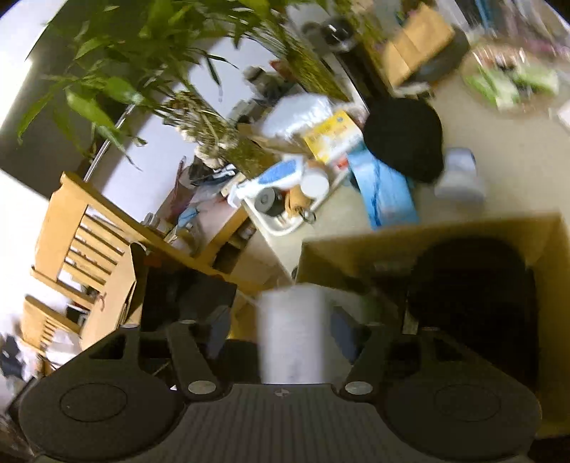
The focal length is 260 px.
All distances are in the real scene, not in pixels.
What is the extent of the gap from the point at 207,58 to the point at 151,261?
0.524 metres

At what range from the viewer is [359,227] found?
1.442 ft

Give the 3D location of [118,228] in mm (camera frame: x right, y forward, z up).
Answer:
(-448, 637, 53)

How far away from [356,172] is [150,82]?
0.414 m

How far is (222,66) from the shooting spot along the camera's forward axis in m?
0.867

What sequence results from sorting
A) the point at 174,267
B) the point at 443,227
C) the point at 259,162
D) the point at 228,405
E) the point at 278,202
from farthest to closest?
the point at 174,267 → the point at 259,162 → the point at 278,202 → the point at 443,227 → the point at 228,405

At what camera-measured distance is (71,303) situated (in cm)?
100.7

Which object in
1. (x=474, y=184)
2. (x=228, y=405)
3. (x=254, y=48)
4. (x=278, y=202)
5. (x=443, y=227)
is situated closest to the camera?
(x=228, y=405)

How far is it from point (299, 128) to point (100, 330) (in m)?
0.695

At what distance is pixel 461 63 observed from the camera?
1.243 ft

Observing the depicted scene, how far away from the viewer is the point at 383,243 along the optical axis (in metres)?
0.246

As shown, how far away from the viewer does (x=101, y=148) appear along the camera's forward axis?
0.798 metres

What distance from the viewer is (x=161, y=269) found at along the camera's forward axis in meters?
0.661

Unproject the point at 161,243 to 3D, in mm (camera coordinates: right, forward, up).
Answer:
(-325, 675, 13)

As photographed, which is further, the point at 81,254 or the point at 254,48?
the point at 254,48

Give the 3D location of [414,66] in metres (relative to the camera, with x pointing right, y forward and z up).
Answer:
(0.265, 0.392, 0.362)

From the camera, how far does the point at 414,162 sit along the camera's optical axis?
32.8 centimetres

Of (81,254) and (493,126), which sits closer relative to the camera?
(493,126)

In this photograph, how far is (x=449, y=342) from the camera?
0.241 feet

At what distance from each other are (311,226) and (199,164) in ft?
1.727

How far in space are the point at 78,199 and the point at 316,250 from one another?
2.045ft

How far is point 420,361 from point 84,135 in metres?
1.131

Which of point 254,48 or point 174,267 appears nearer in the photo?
point 174,267
